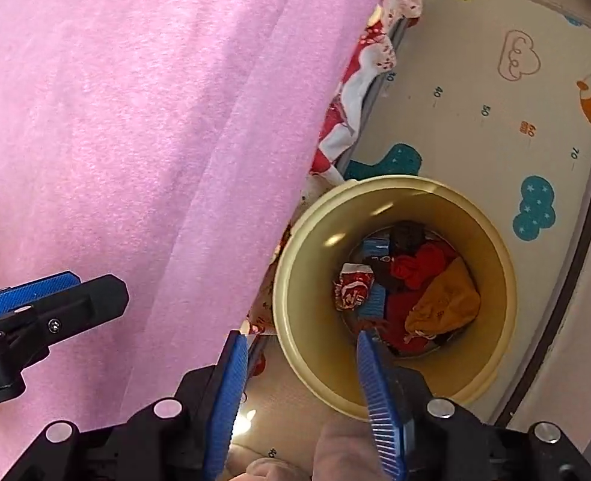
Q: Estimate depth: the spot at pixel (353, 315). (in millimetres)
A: 638 millimetres
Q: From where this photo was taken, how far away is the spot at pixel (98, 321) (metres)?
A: 0.132 metres
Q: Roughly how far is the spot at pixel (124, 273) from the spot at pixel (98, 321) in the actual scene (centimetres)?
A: 12.3 centimetres
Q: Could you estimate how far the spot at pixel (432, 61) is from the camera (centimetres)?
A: 65.4 centimetres
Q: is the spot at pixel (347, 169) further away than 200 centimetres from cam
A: No
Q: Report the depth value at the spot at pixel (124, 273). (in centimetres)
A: 24.6 centimetres
